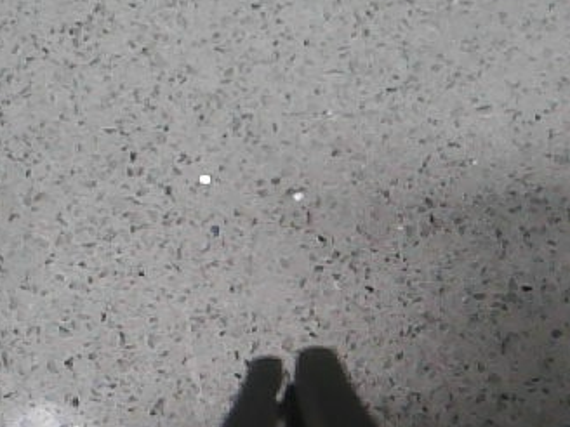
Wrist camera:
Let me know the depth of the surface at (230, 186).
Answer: ~25.4 centimetres
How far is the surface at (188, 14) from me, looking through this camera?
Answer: ~26.5 centimetres
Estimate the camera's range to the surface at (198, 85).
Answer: ~26.0 centimetres
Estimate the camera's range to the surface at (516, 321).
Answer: ~24.5 centimetres
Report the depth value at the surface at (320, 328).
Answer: ~24.6 centimetres
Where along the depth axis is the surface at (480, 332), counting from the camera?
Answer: ~24.5 centimetres
